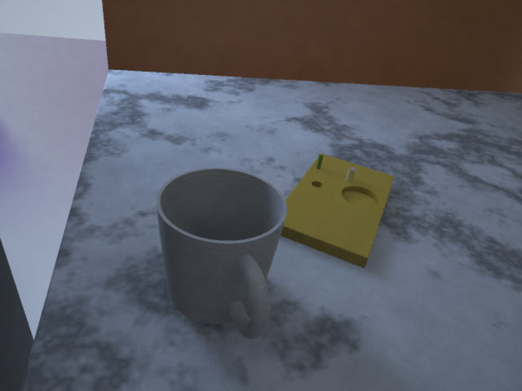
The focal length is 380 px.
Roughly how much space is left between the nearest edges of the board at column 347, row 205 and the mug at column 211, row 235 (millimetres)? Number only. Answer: 46
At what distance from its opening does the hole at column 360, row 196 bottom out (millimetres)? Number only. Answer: 7
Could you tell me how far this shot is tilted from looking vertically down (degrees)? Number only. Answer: 57
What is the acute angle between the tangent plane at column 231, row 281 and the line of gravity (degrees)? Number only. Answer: 5
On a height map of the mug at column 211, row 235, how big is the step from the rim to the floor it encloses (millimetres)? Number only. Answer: 71
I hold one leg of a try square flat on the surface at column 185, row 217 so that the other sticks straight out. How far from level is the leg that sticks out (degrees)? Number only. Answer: 5
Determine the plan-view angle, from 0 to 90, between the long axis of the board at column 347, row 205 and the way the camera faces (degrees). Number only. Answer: 20
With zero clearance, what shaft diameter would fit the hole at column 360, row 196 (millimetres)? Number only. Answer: 40
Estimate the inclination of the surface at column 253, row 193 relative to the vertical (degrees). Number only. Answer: 4
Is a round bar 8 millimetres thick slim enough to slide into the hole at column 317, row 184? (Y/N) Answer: Y.
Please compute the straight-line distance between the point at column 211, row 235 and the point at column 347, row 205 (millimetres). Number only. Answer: 149
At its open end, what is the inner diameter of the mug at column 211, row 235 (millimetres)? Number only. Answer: 78
